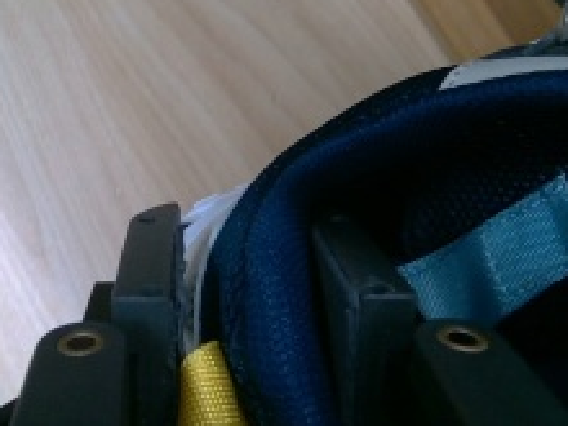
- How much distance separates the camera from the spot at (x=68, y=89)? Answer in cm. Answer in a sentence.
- Seen from the camera, the spot at (x=68, y=89) lies at a depth of 22.0 centimetres.
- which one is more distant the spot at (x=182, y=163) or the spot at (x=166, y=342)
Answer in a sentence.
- Between the spot at (x=166, y=342) and the spot at (x=182, y=163), the one that lies farther from the camera is the spot at (x=182, y=163).
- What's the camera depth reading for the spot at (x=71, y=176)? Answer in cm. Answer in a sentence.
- The depth of the spot at (x=71, y=176) is 21.5 centimetres.
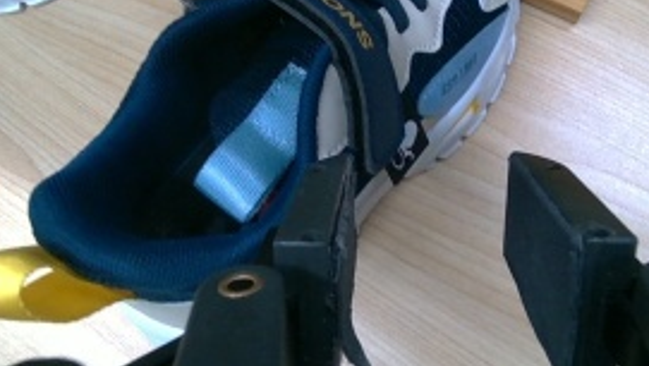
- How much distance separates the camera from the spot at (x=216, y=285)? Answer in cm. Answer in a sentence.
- Seen from the camera, the spot at (x=216, y=285) lies at a depth of 7.3 centimetres.
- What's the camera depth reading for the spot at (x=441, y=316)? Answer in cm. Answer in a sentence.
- The depth of the spot at (x=441, y=316) is 20.6 centimetres.
